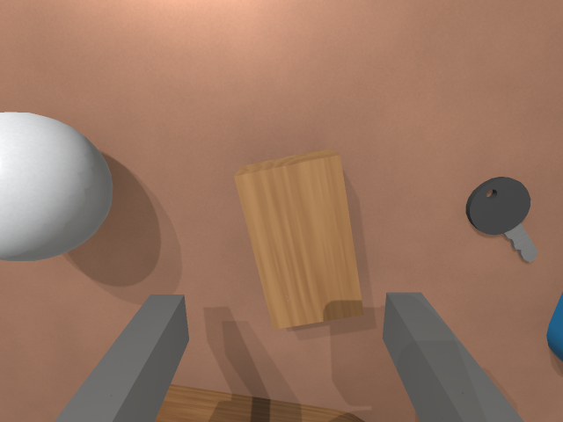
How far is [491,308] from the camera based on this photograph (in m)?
0.142

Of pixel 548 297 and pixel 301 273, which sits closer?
pixel 301 273

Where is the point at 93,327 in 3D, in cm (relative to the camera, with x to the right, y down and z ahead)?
(-8.8, 5.5, 14.8)

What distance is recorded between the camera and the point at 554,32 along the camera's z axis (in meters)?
0.108

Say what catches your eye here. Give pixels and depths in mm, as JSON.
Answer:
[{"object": "key", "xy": [502, 213], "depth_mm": 125}, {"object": "ball", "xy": [48, 187], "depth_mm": 87}, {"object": "block", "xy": [302, 237], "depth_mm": 112}]

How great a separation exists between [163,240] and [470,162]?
12.8 centimetres

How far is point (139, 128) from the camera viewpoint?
4.72 inches

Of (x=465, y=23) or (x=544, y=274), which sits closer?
(x=465, y=23)

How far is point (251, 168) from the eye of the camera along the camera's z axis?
0.114m

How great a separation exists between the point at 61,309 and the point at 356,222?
14.0 centimetres

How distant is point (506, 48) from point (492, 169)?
0.043 metres

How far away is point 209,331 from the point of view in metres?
0.148

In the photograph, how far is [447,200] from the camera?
0.417ft

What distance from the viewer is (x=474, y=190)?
0.125 metres

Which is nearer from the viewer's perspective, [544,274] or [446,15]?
[446,15]

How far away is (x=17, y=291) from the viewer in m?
0.143

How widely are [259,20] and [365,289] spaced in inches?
4.51

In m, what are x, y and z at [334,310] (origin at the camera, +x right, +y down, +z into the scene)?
(0.020, 0.038, 0.121)
